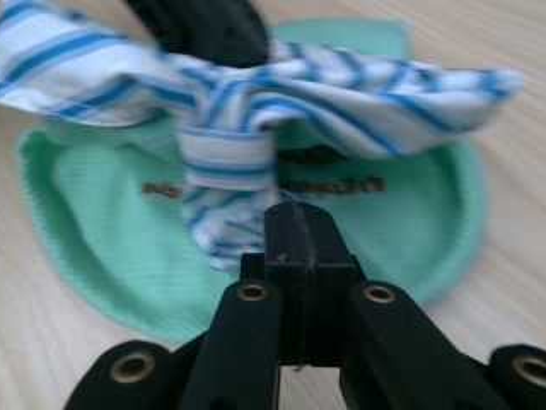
The green cloth at pixel (110, 248) sits 14 centimetres from the camera.
The camera is separated from the point at (401, 152) by 9 centimetres.
In this image, the depth of the point at (528, 178) is roughly 15 centimetres.
The distance between the lens and the point at (446, 164) is 15 centimetres.
The camera's distance to the point at (53, 171) comes out to 16 centimetres.
